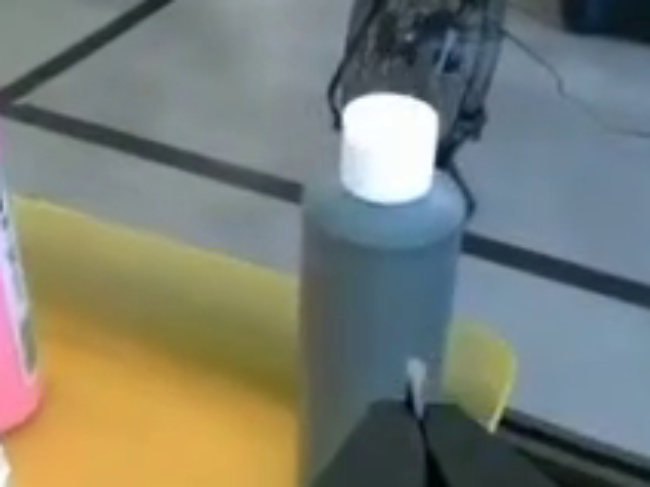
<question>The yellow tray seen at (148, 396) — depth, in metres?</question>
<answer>0.42</answer>
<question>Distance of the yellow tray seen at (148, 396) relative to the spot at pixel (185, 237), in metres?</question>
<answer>1.52</answer>
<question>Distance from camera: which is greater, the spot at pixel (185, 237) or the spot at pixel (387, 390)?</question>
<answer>spot at pixel (185, 237)</answer>
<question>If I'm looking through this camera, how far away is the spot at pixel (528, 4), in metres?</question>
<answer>2.88</answer>
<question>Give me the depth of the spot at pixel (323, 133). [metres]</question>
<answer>2.26</answer>
